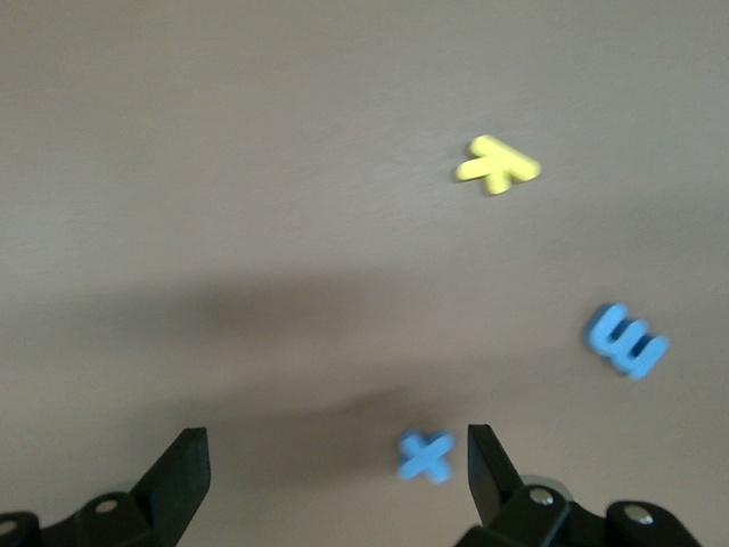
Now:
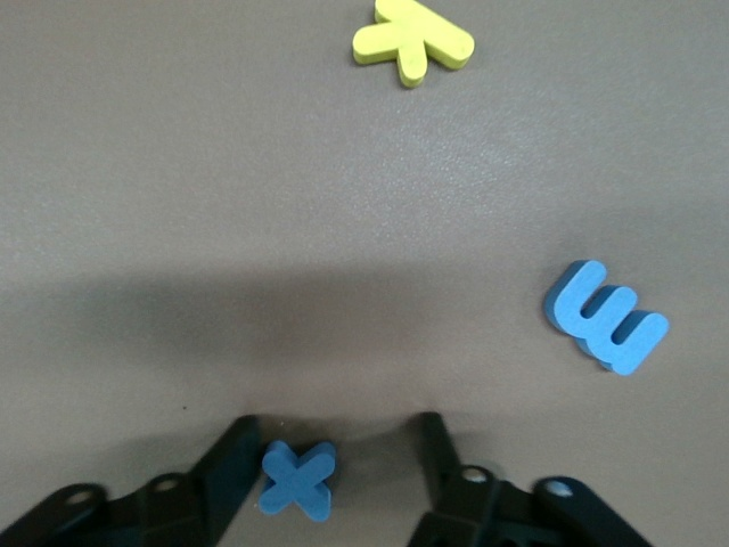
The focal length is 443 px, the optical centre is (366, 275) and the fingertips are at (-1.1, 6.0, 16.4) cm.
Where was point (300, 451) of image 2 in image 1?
[427, 435]
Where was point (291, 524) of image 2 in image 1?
[417, 487]
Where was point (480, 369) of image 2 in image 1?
[539, 377]
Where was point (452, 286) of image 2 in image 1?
[518, 320]
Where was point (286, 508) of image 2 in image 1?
[416, 476]
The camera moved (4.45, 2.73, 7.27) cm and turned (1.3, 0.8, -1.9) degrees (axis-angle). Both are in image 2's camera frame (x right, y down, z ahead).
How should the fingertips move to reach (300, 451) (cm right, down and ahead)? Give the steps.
Same point in image 1: (427, 435)
Lens distortion: small
Corrected for the turn = (427, 435) rotated by (-1.3, -0.8, 1.9) degrees = (416, 448)
Disparity in x = 416 - 300 = 116 px
Pixels from centre = 416 - 366 = 50 px
Depth = (focal length * move right - pixels from centre * move ahead) / disparity = (443 * 4.45 - 50 * 7.27) / 116 = (1971.35 - 363.5) / 116 = 1607.85 / 116 = 13.9 cm
Right of the camera = (x - centre x) * depth / focal length = (300 - 366) * 13.9 / 443 = -2.1 cm
Down from the camera = (y - centre y) * depth / focal length = (451 - 275) * 13.9 / 443 = 5.5 cm
From the fingertips = (right, down, depth) - fingertips = (-2.1, 5.5, 13.9) - (-1.1, 6.0, 16.4) = (-1.0, -0.5, -2.5) cm
Is that point where the fingertips would close? yes
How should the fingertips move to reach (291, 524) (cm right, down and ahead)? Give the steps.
Same point in image 1: (417, 487)
Lens distortion: small
Corrected for the turn = (417, 487) rotated by (-1.3, -0.8, 1.9) degrees = (404, 501)
Disparity in x = 404 - 291 = 113 px
Pixels from centre = 404 - 366 = 38 px
Depth = (focal length * move right - pixels from centre * move ahead) / disparity = (443 * 4.45 - 38 * 7.27) / 113 = (1971.35 - 276.26) / 113 = 1695.09 / 113 = 15.0 cm
Right of the camera: about -2.6 cm
Down from the camera: about 8.6 cm
From the fingertips = (right, down, depth) - fingertips = (-2.6, 8.6, 15.0) - (-1.1, 6.0, 16.4) = (-1.5, 2.6, -1.4) cm
Is that point where the fingertips would close? no
